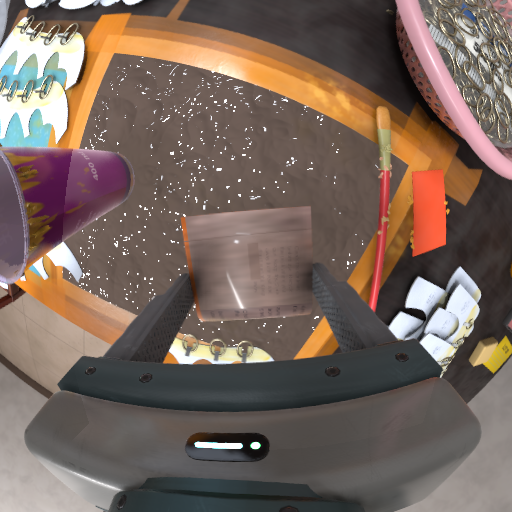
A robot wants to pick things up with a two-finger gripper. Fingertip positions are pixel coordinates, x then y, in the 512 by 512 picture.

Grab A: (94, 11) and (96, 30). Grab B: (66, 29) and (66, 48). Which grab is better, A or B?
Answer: B

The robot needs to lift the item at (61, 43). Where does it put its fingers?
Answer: [[54, 39], [77, 37]]

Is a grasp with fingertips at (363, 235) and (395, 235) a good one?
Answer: Yes

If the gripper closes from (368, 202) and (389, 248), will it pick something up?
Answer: No

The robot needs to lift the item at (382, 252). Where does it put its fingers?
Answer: [[367, 216], [396, 216]]

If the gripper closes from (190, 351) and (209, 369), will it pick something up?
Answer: No

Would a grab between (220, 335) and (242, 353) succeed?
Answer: No

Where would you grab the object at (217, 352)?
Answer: [[208, 342], [228, 360]]

